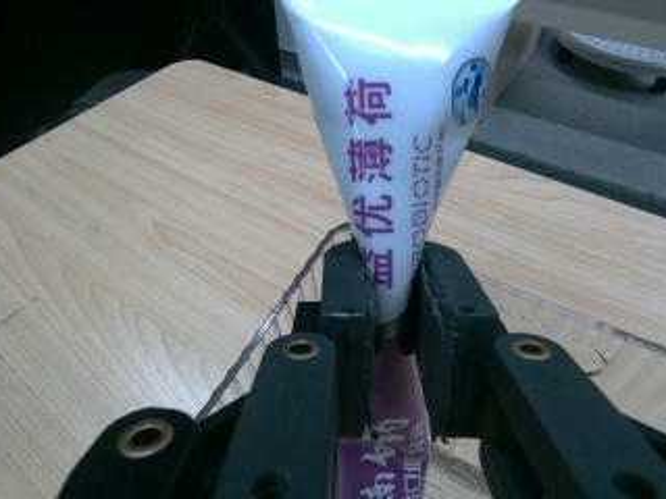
- Give the depth of the point at (125, 69) relative to the camera.
A: 149.2 cm B: 102.8 cm
- A: 149.2 cm
- What's the camera's distance to the point at (615, 175)?
A: 82.6 cm B: 117.5 cm
- B: 117.5 cm
- How far from the camera would you say the tube at pixel (392, 134) is?
A: 15.2 cm B: 7.6 cm C: 3.8 cm D: 30.4 cm
- B: 7.6 cm
